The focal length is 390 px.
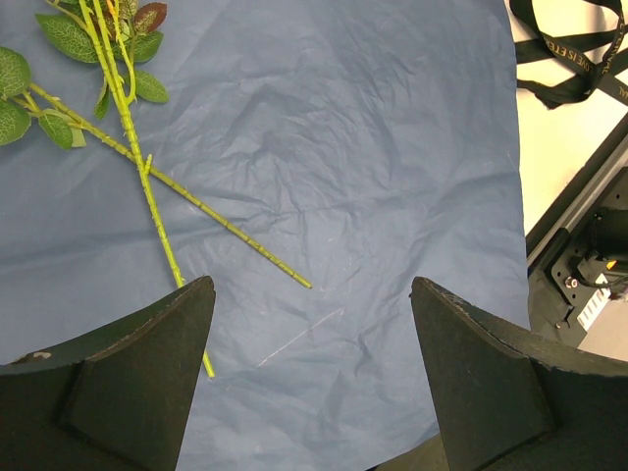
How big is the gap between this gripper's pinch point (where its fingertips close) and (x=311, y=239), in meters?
0.21

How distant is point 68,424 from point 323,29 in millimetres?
368

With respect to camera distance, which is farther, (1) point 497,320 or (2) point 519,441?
(1) point 497,320

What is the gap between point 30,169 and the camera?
278mm

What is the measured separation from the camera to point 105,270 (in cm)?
30.0

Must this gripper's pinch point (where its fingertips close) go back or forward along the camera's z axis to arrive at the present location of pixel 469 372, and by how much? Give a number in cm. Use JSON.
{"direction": "back", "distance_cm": 5.4}

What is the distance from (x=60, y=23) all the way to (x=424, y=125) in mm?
316

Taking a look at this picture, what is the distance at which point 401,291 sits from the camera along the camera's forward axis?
1.293ft

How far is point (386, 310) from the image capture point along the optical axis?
1.278 ft

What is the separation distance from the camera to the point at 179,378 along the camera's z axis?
0.369 ft

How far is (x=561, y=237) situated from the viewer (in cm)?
47.2

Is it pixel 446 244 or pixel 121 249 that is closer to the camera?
pixel 121 249

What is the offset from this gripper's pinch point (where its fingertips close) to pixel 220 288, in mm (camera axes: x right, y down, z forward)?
(-81, 24, 183)

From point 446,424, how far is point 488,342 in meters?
0.04

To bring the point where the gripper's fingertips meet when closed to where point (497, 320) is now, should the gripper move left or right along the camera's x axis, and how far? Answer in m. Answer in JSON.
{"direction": "right", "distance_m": 0.049}

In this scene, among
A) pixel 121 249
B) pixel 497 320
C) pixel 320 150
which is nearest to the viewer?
pixel 497 320

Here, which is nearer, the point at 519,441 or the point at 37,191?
the point at 519,441

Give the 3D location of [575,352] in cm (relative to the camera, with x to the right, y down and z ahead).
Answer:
(5.3, 2.3, 7.8)

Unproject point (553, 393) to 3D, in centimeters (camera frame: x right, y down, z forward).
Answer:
(3.8, 2.4, 6.1)

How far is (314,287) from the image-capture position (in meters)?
0.36

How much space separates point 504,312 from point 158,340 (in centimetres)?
43.2

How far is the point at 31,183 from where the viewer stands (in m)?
0.28

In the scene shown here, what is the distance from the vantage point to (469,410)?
3.73 inches

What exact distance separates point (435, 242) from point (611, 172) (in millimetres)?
294

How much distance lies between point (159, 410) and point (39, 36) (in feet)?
0.99

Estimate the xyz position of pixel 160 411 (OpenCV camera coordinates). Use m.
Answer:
(-0.041, 0.044, 0.099)

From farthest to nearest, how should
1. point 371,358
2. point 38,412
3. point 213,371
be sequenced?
point 371,358, point 213,371, point 38,412
